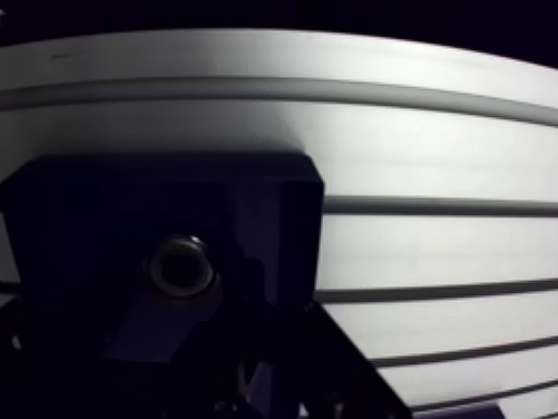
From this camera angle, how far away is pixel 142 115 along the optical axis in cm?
16.5

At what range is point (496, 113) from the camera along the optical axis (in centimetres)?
18.2

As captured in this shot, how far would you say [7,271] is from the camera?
7.42 inches

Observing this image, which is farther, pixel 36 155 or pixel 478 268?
pixel 478 268

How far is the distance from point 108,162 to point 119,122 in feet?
0.06

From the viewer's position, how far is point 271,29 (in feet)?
0.51

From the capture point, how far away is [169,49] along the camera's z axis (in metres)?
0.15

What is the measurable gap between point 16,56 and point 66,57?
0.080 feet

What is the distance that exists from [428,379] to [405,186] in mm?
136

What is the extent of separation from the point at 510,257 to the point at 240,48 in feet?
0.58

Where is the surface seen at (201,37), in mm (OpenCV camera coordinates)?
(-29, -67, 154)

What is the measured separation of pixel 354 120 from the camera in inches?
6.80

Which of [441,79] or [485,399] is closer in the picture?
[441,79]

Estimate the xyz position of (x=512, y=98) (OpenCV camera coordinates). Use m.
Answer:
(0.109, -0.052, 0.173)

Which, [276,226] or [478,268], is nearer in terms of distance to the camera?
[276,226]

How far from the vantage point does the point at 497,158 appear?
0.18 m

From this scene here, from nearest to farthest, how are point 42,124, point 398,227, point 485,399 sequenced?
1. point 42,124
2. point 398,227
3. point 485,399

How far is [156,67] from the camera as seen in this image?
0.16m

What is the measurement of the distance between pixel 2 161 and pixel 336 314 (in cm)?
18.1

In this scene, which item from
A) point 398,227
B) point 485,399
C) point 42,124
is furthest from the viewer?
point 485,399

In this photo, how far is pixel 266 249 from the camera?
0.18 meters

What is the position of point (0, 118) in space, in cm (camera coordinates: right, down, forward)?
(-12.3, -4.1, 15.7)

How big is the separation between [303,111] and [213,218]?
0.06 m
